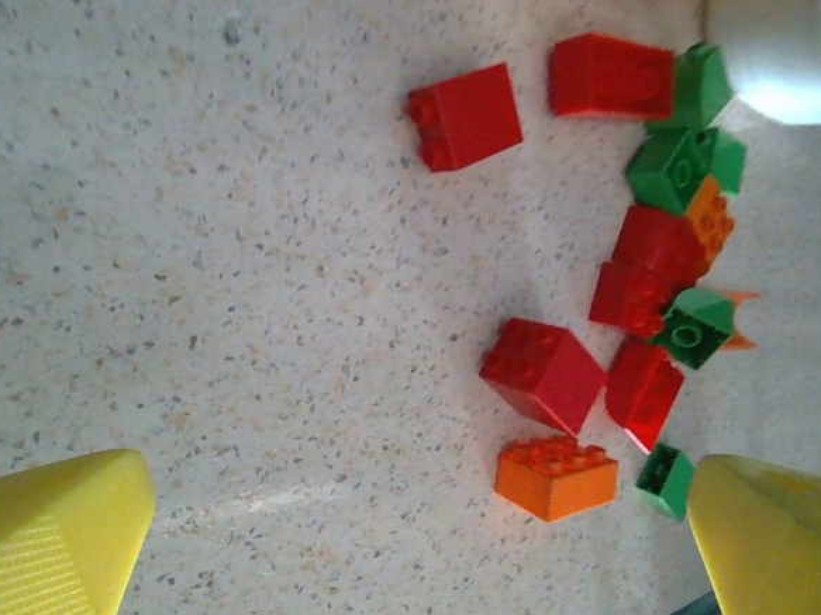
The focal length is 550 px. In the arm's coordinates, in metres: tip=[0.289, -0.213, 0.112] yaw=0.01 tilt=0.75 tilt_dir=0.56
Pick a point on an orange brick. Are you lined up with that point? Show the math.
Orange brick: at (554, 477)
Going straight down, the gripper lands at: (223, 361)
Gap right in the image ≈ 0.124 m
Gap up in the image ≈ -0.063 m
Image right, in the arm's axes = (cos(yaw), sin(yaw)) = (cos(0.01), sin(0.01)) = (1.000, 0.010)
Image up, in the arm's axes = (-sin(yaw), cos(yaw)) = (-0.010, 1.000)
Move = gap right * image right + gap up * image up = 0.124 * (1.000, 0.010) + (-0.063) * (-0.010, 1.000) = (0.125, -0.062) m
New position = tip + move = (0.289, -0.213) + (0.125, -0.062) = (0.414, -0.275) m
Distance to move = sqrt(0.125^2 + (-0.062)^2) = 0.140 m
Lined up (within 0.02 m)? 0.140 >= 0.02, so no
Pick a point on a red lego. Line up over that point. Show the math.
Red lego: at (465, 118)
Going straight down, the gripper lands at: (223, 361)
Gap right in the image ≈ 0.085 m
Gap up in the image ≈ 0.080 m
Image right, in the arm's axes = (cos(yaw), sin(yaw)) = (cos(0.01), sin(0.01)) = (1.000, 0.010)
Image up, in the arm's axes = (-sin(yaw), cos(yaw)) = (-0.010, 1.000)
Move = gap right * image right + gap up * image up = 0.085 * (1.000, 0.010) + 0.080 * (-0.010, 1.000) = (0.084, 0.081) m
New position = tip + move = (0.289, -0.213) + (0.084, 0.081) = (0.373, -0.132) m
Distance to move = sqrt(0.084^2 + 0.081^2) = 0.117 m
Already lined up (within 0.02 m)? 0.117 >= 0.02, so no
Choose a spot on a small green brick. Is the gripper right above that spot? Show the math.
Small green brick: at (666, 476)
Going straight down, the gripper lands at: (223, 361)
Gap right in the image ≈ 0.247 m
Gap up in the image ≈ -0.105 m
Image right, in the arm's axes = (cos(yaw), sin(yaw)) = (cos(0.01), sin(0.01)) = (1.000, 0.010)
Image up, in the arm's axes = (-sin(yaw), cos(yaw)) = (-0.010, 1.000)
Move = gap right * image right + gap up * image up = 0.247 * (1.000, 0.010) + (-0.105) * (-0.010, 1.000) = (0.248, -0.103) m
New position = tip + move = (0.289, -0.213) + (0.248, -0.103) = (0.537, -0.316) m
Distance to move = sqrt(0.248^2 + (-0.103)^2) = 0.269 m
Lined up (within 0.02 m)? 0.269 >= 0.02, so no
